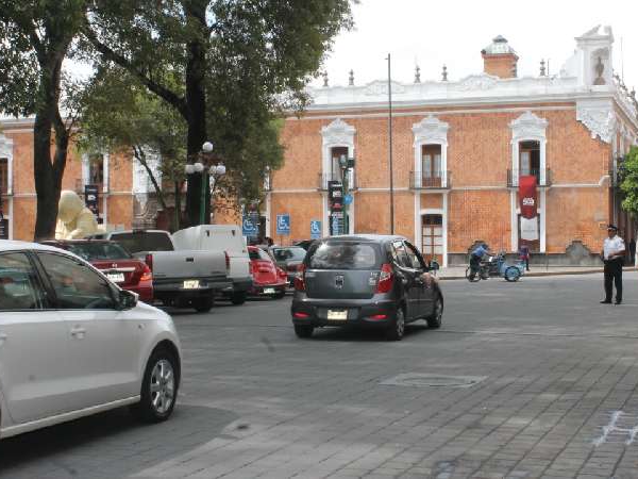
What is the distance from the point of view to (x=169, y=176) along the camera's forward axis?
45441 millimetres

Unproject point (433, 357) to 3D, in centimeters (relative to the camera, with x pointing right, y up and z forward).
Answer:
(145, -149, 1240)

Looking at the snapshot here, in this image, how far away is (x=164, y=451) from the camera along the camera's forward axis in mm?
6784

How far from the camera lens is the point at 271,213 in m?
59.4

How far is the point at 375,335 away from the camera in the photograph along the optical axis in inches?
602

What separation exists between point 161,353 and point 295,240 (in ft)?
166

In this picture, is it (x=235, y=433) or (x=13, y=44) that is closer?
(x=235, y=433)

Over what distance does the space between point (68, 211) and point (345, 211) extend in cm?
1467

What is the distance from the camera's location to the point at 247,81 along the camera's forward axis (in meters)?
26.8

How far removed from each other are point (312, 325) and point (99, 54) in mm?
13314

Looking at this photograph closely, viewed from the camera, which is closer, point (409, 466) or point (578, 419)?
point (409, 466)

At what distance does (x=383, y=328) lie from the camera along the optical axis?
1513 centimetres

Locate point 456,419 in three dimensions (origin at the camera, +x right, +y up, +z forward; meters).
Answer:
(1.12, -1.47, 7.96)

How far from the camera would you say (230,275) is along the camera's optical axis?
23139 millimetres

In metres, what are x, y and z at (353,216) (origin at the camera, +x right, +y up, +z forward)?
(2.05, 1.35, 57.93)

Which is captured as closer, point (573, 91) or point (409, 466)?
point (409, 466)

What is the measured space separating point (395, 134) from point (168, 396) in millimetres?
49697

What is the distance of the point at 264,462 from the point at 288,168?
52.9m

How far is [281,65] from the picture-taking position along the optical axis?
26742mm

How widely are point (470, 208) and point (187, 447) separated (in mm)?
49874

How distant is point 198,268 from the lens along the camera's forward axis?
20.5 m

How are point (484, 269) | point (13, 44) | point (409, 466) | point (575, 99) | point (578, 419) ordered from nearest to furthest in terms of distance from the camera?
point (409, 466) < point (578, 419) < point (13, 44) < point (484, 269) < point (575, 99)

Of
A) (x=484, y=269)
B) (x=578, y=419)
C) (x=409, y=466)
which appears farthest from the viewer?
(x=484, y=269)
